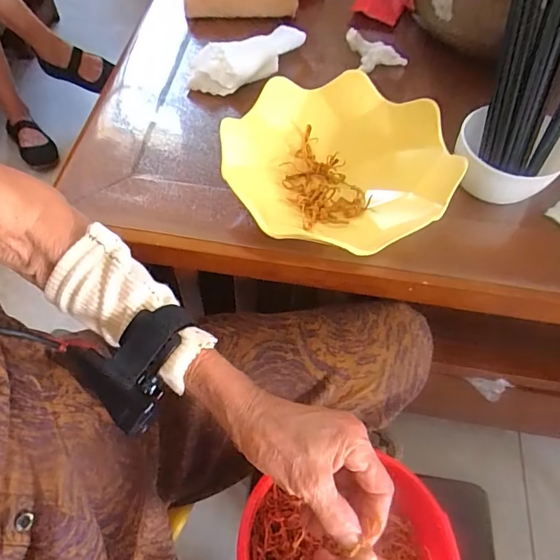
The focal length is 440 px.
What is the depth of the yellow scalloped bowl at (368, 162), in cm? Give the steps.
Edges: (220, 163), (467, 163)
Actual size ≈ 23.0 cm
Apparent size = 467 - 220 = 247 px
Distance = focal length × actual size / apparent size = 440 × 23.0 / 247 = 41.0 cm
